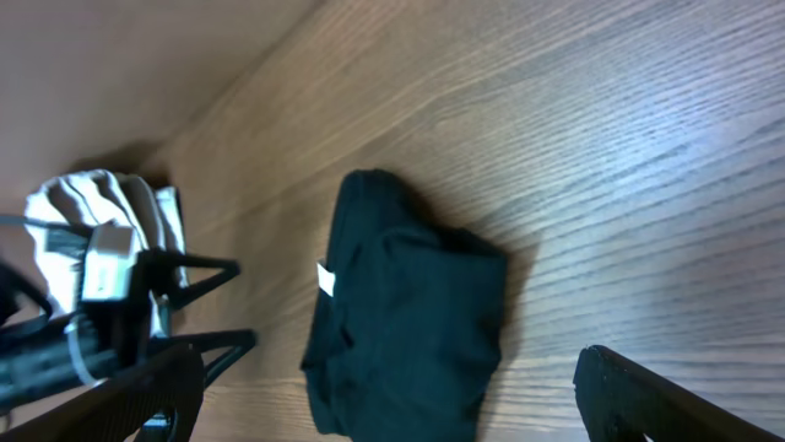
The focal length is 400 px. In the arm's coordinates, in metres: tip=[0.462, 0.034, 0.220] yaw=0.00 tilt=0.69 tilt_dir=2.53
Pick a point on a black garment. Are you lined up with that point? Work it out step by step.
Black garment: pixel (405, 355)
Spot straight below the gripper: (570, 254)
Gap right in the picture ≈ -0.100 m
Gap up in the picture ≈ -0.075 m
Picture right, in the arm's axes = (cos(yaw), sin(yaw)) = (cos(0.00), sin(0.00)) = (1.000, 0.000)
Picture up, in the arm's axes = (-sin(yaw), cos(yaw)) = (0.000, 1.000)
Move = gap right × picture right + gap up × picture up = -0.100 × (1.000, 0.000) + (-0.075) × (0.000, 1.000) = (-0.100, -0.075) m
Goal = tip + move = (0.462, 0.034) + (-0.100, -0.075) = (0.362, -0.041) m
Length of the move = √((-0.100)² + (-0.075)²) = 0.125 m
Lined up (within 0.02 m)? 0.125 ≥ 0.02, so no
